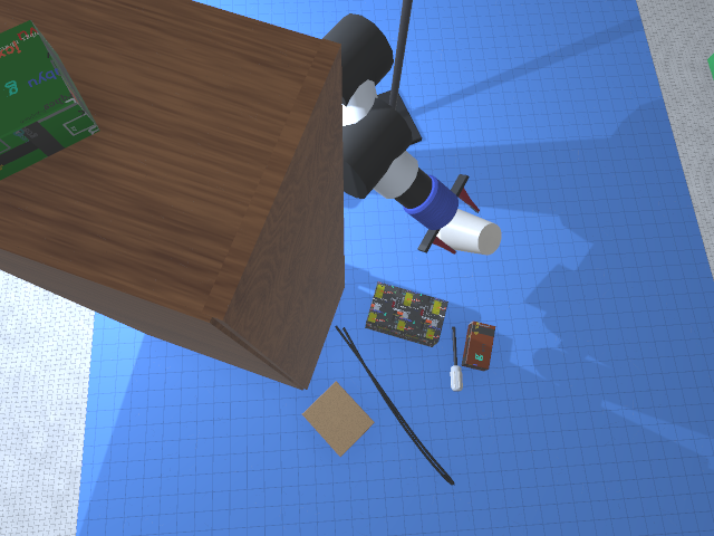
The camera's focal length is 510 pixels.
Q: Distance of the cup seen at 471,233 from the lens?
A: roughly 0.737 meters
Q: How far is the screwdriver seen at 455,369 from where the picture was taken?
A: roughly 0.893 meters
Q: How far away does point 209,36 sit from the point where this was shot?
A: roughly 0.342 meters
